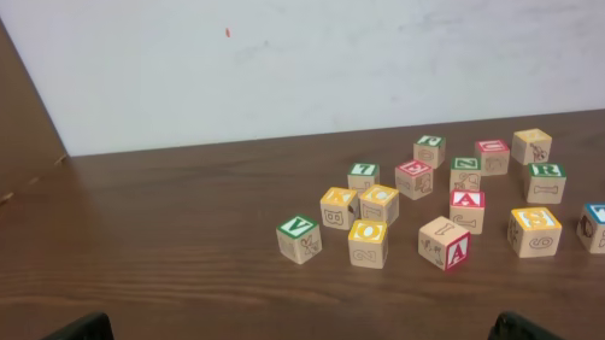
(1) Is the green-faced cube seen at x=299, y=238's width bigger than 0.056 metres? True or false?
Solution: false
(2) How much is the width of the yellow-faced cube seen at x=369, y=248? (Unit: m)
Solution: about 0.033 metres
